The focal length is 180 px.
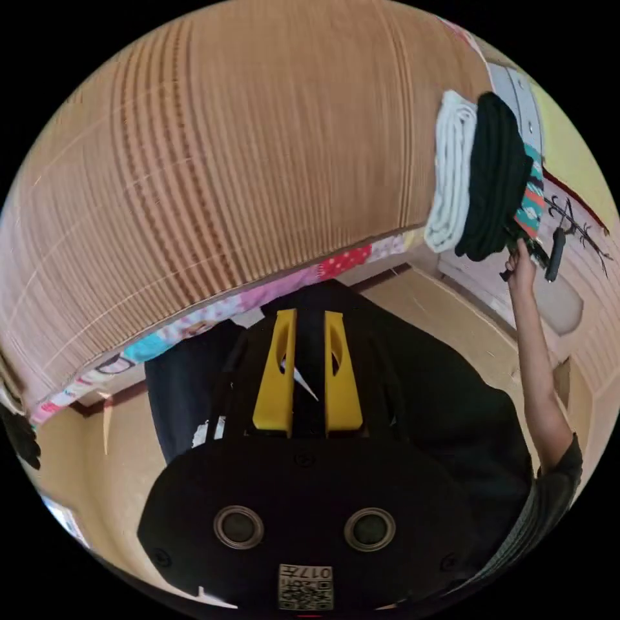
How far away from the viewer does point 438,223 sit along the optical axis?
0.917 feet
